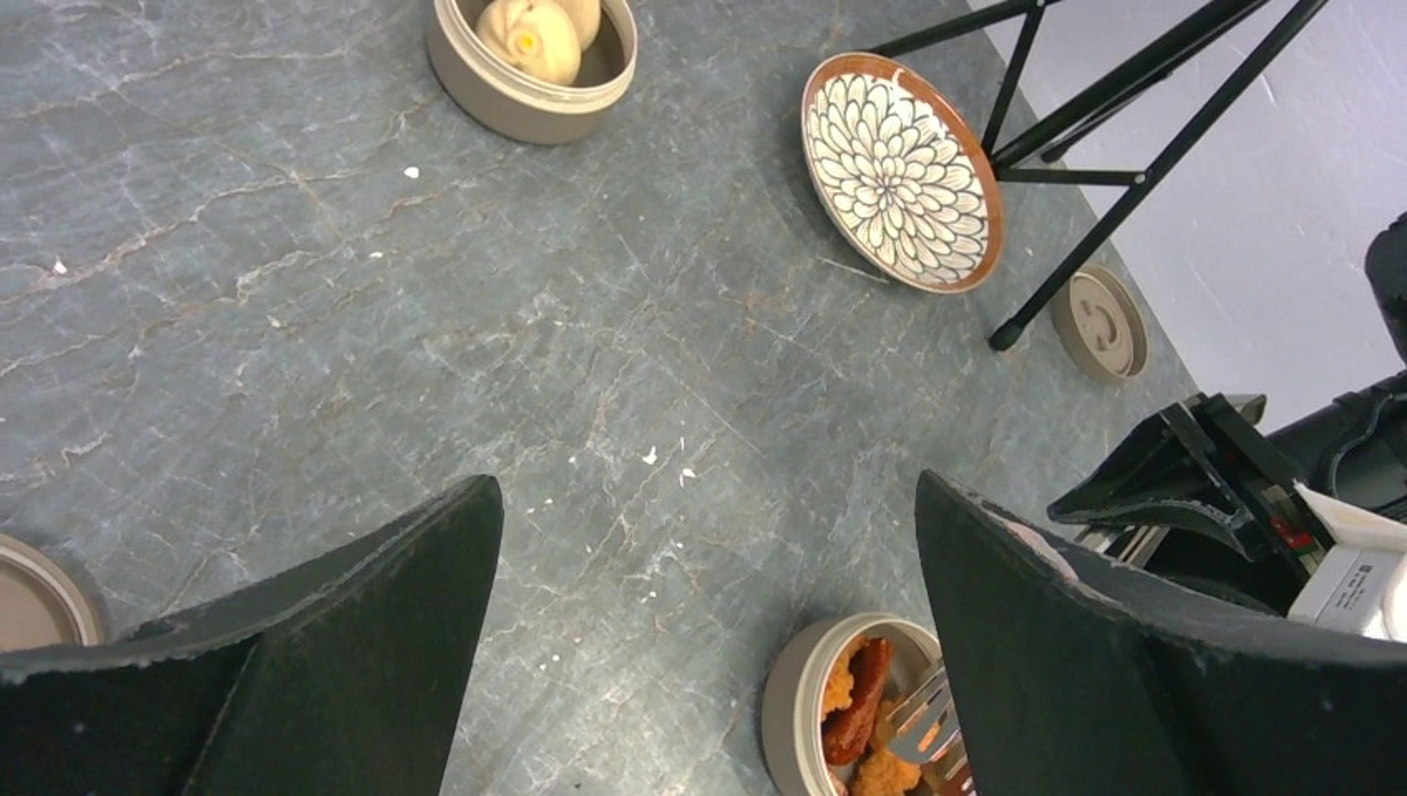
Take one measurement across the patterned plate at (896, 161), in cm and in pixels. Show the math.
True size ~ 20.5 cm
Edges: (817, 69), (983, 279)
Apparent size = sqrt((983 - 817)**2 + (279 - 69)**2) = 268 px
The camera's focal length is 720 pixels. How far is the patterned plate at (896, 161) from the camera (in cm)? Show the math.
Depth = focal length * true size / apparent size = 720 * 20.5 / 268 = 55.1 cm
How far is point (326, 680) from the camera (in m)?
0.081
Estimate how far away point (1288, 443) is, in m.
0.311
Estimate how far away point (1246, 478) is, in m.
0.309
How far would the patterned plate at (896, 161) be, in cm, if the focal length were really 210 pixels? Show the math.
Depth = focal length * true size / apparent size = 210 * 20.5 / 268 = 16.1 cm
